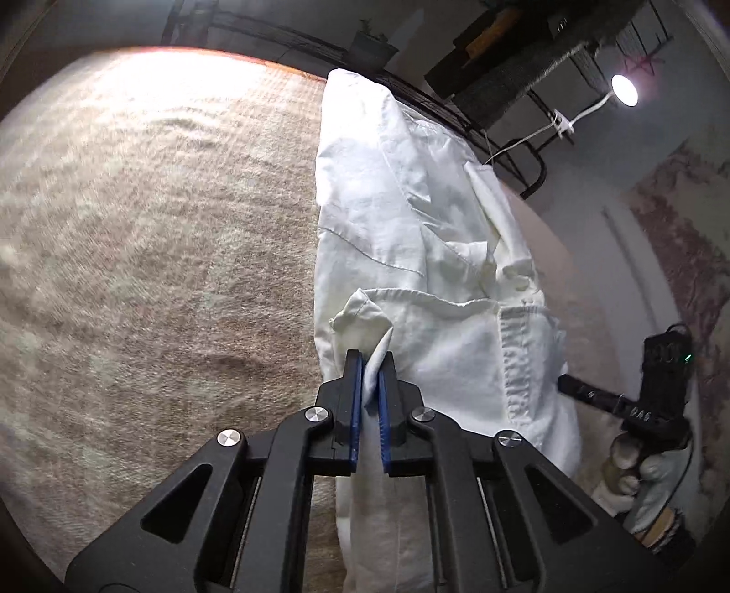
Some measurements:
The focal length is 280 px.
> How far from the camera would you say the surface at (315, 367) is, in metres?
0.128
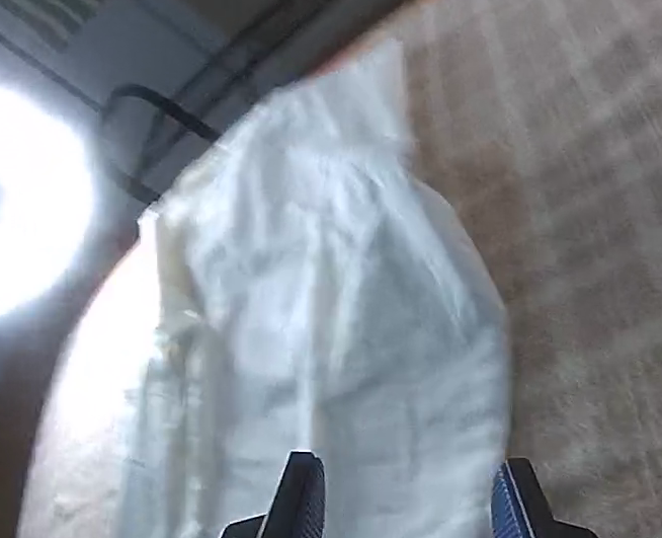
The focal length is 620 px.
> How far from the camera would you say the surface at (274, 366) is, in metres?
0.366
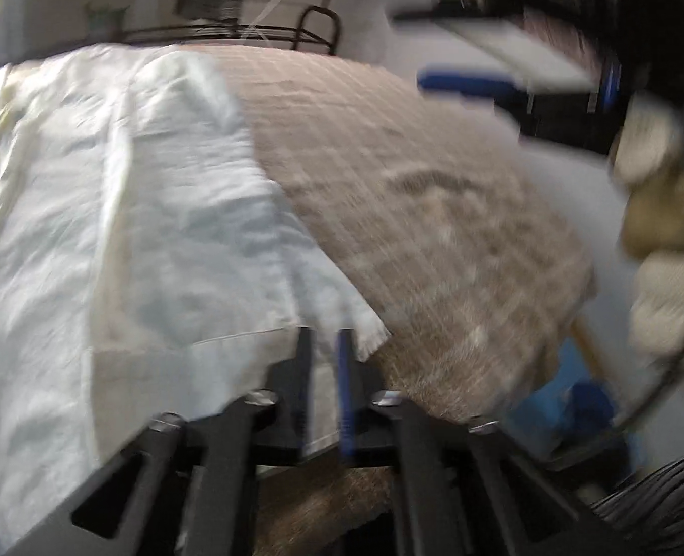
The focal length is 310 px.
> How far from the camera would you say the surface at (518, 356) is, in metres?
0.203
